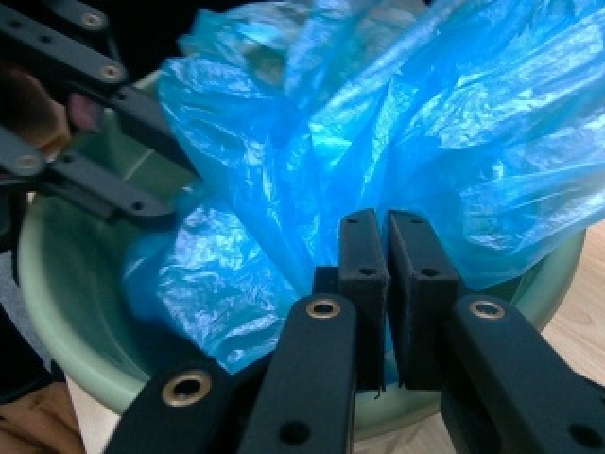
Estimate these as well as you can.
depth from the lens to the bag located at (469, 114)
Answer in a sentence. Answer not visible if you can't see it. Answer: The distance from the camera to the bag located at (469, 114) is 12.4 cm.
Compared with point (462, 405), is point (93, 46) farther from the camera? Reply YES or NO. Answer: YES
